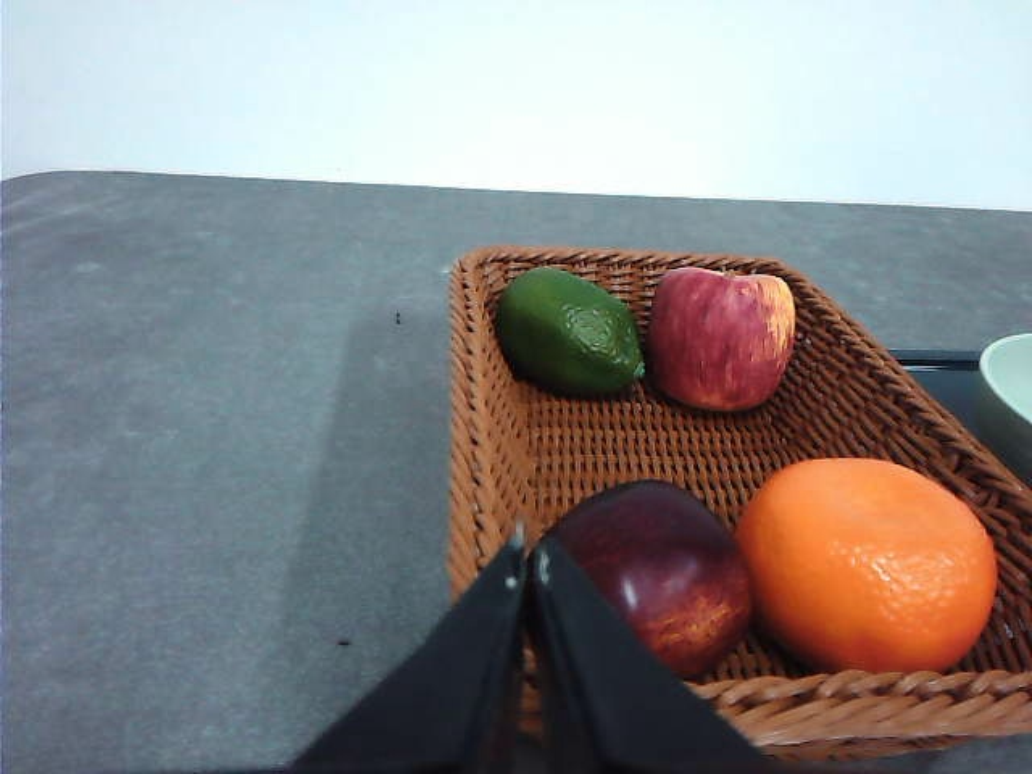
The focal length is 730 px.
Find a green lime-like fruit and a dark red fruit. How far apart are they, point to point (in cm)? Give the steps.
Green lime-like fruit: at (566, 332), depth ≈ 35.3 cm
Dark red fruit: at (661, 573), depth ≈ 20.1 cm
Offset across the image ≈ 8.0 cm
Depth offset = 35.3 - 20.1 = 15.2 cm
Straight-line distance = √(offset across the image² + depth offset²) = √(8.0² + 15.2²) = 17.2 cm
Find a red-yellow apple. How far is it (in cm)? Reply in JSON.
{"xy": [721, 336], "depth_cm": 33.8}
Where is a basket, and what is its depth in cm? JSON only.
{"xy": [486, 403], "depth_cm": 27.5}
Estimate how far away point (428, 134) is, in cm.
68.5
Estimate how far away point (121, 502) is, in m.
0.31
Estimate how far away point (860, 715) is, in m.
0.17
